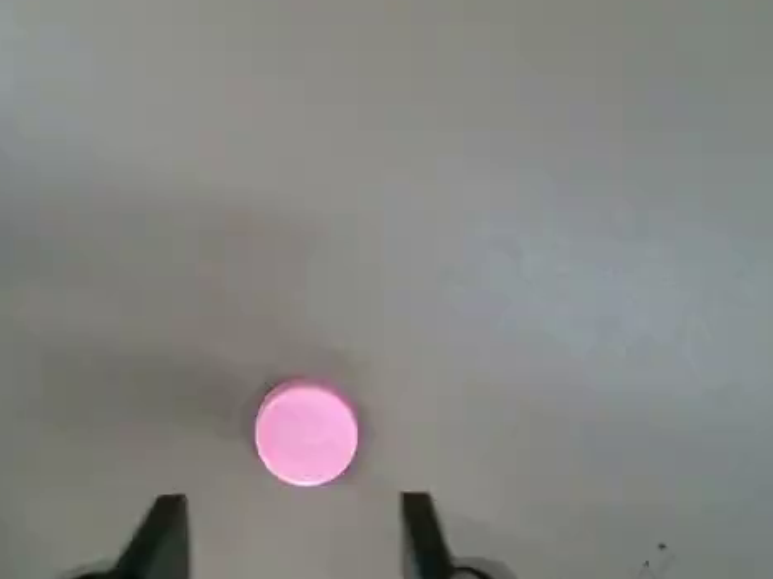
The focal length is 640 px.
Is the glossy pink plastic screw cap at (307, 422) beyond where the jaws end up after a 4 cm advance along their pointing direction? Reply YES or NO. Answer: YES
